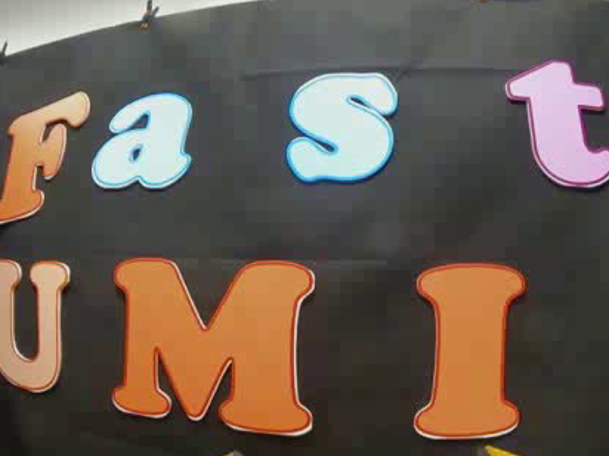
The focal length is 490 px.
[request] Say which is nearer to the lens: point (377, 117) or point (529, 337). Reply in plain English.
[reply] Point (529, 337) is closest.
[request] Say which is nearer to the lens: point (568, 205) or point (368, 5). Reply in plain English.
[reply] Point (568, 205) is closest.
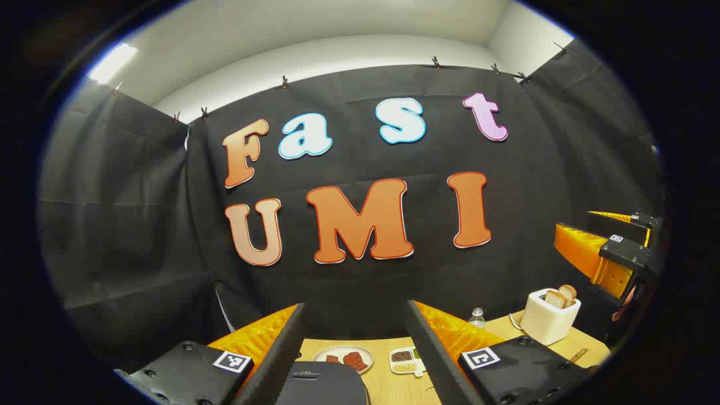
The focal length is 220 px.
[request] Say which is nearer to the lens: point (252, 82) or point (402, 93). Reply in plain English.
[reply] Point (402, 93) is closest.
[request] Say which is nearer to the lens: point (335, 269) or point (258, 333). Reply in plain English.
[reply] Point (258, 333) is closest.
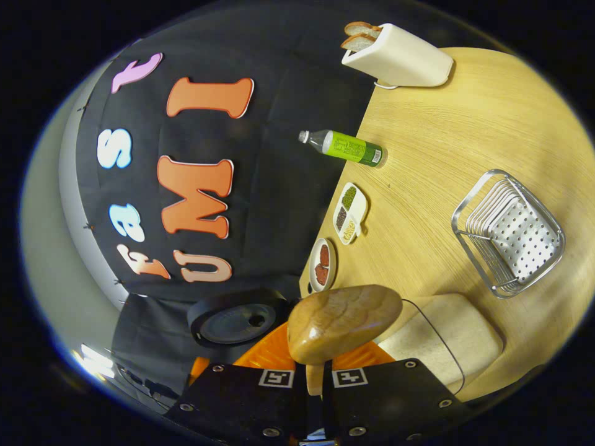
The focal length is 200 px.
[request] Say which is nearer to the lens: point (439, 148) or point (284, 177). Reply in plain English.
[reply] Point (439, 148) is closest.
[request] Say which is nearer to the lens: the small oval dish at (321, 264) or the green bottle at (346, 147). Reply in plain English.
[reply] The green bottle is closest.
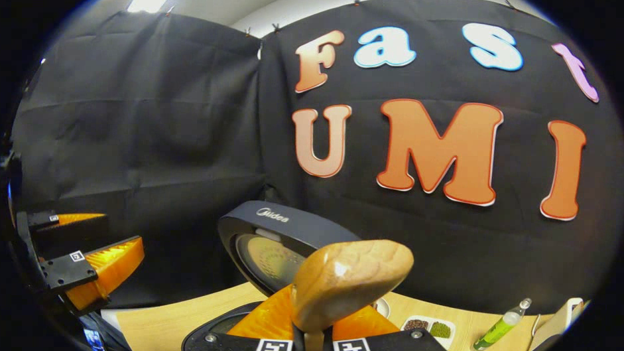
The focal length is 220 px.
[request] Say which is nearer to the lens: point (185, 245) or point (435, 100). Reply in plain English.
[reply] Point (435, 100) is closest.
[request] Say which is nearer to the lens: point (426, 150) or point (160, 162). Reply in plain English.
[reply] Point (426, 150) is closest.
